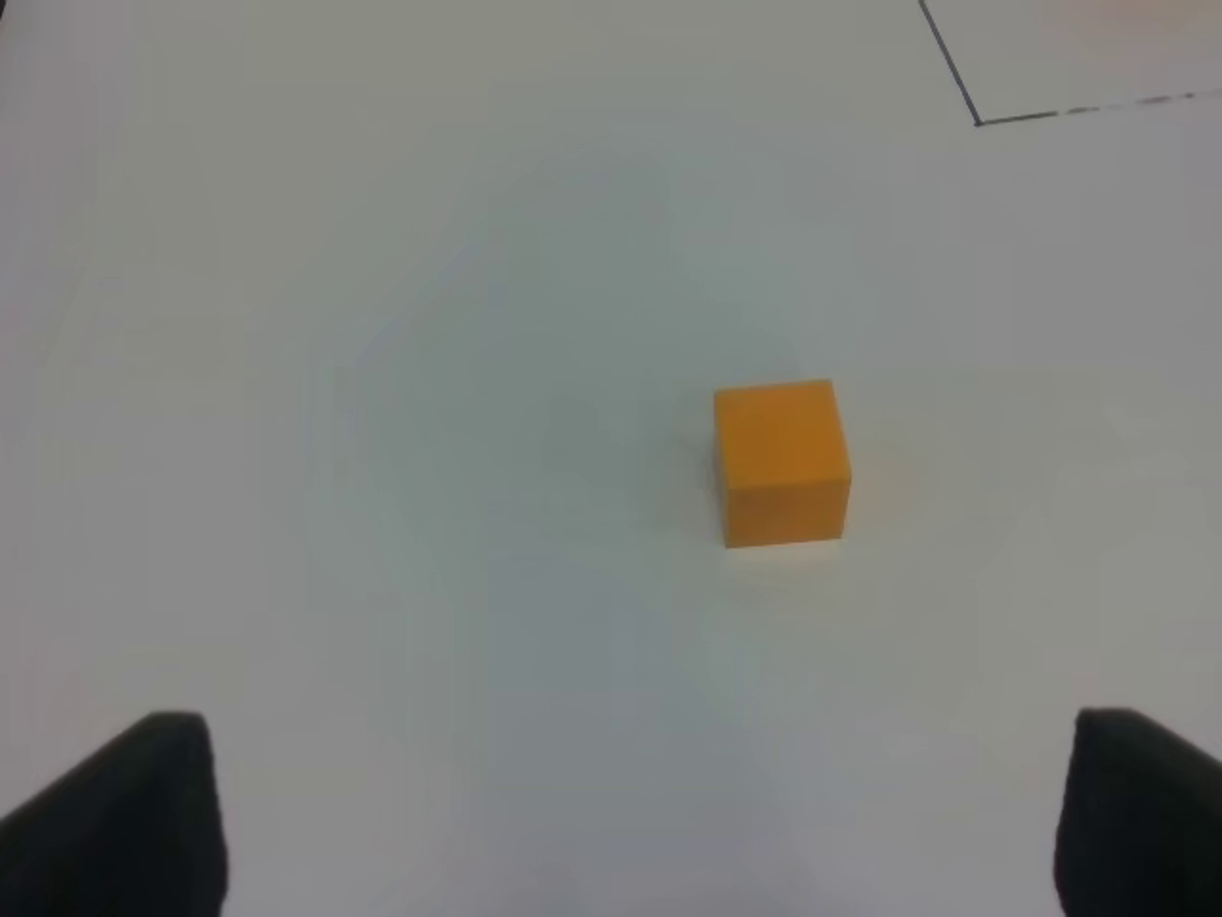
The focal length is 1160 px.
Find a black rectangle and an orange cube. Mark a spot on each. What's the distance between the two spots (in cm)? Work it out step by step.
Black rectangle: at (993, 115), depth ≈ 49.9 cm
Orange cube: at (781, 461), depth ≈ 36.2 cm
Difference across the image ≈ 18.3 cm
Depth difference = 49.9 − 36.2 = 13.7 cm
Total distance = √(difference across the image² + depth difference²) = √(18.3² + 13.7²) = 22.9 cm
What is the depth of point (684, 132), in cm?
50.9
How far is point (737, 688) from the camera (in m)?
0.358
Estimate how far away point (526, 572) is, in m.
0.387
